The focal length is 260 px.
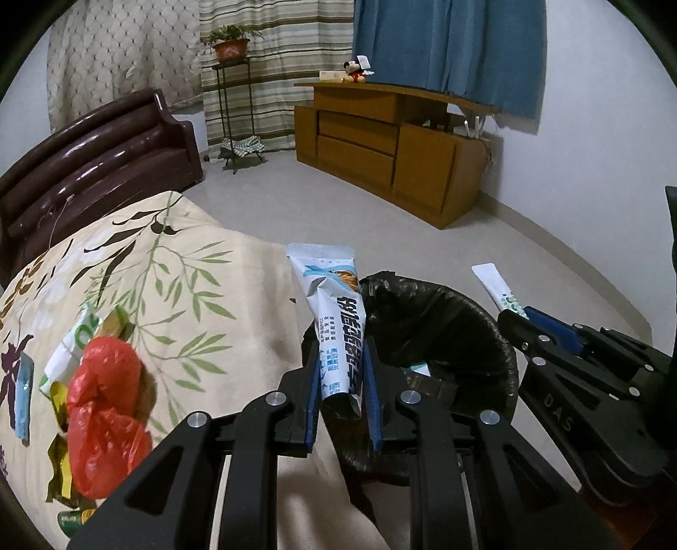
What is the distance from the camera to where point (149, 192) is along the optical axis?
137.8 cm

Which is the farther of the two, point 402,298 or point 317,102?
point 317,102

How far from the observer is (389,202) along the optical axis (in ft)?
4.839

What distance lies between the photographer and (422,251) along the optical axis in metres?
1.166

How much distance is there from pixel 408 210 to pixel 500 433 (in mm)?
1453

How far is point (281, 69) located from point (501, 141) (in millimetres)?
1810

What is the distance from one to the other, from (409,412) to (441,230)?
1.370 m

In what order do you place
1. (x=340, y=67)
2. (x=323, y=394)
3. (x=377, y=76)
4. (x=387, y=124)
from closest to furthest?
(x=323, y=394) → (x=387, y=124) → (x=377, y=76) → (x=340, y=67)

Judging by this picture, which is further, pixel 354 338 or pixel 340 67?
pixel 340 67

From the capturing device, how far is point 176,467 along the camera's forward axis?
0.048 meters

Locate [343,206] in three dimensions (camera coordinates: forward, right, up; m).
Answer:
(1.435, 0.008, 0.442)

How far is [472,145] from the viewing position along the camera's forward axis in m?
1.006

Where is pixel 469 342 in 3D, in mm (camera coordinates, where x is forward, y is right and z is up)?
(304, 165, -76)

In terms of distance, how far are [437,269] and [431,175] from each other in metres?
0.474

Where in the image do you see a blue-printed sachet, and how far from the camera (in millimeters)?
(334, 321), 112 millimeters

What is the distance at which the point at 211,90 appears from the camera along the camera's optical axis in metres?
1.629

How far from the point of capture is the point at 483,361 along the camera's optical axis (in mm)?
280

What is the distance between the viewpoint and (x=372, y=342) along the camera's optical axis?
4.44 inches
